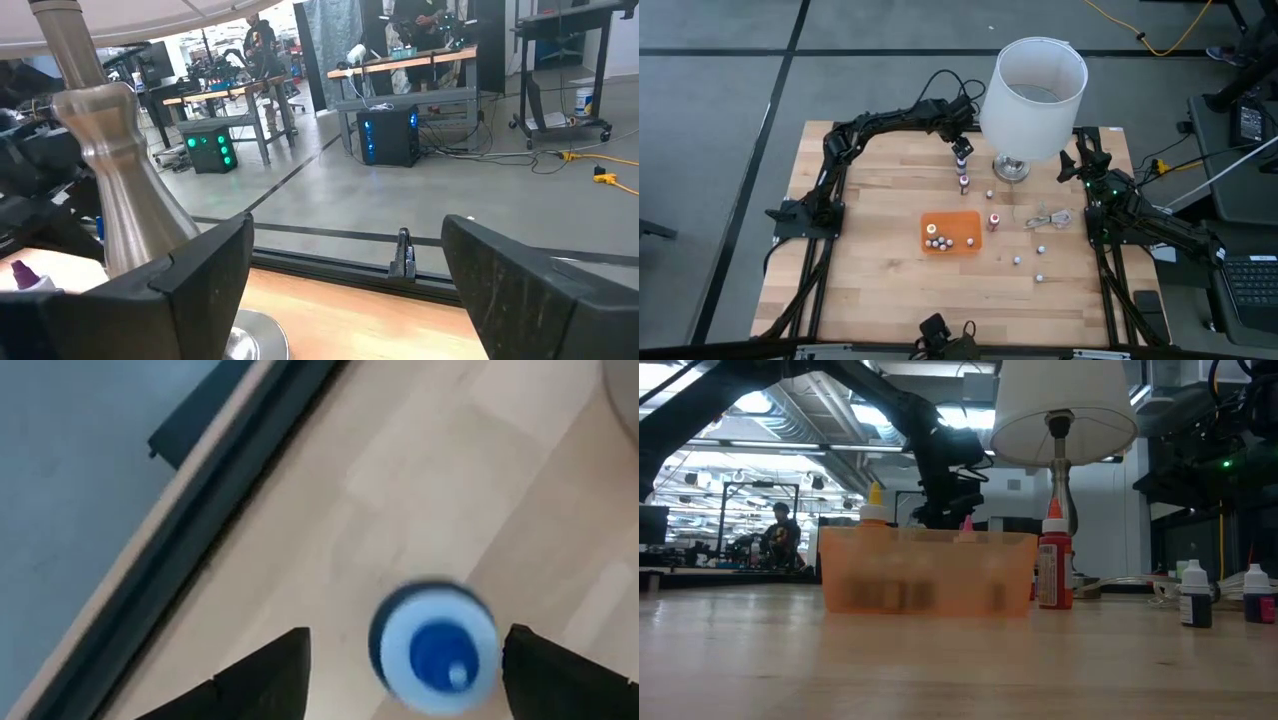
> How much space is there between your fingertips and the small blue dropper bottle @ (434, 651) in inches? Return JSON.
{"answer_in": 0.7}
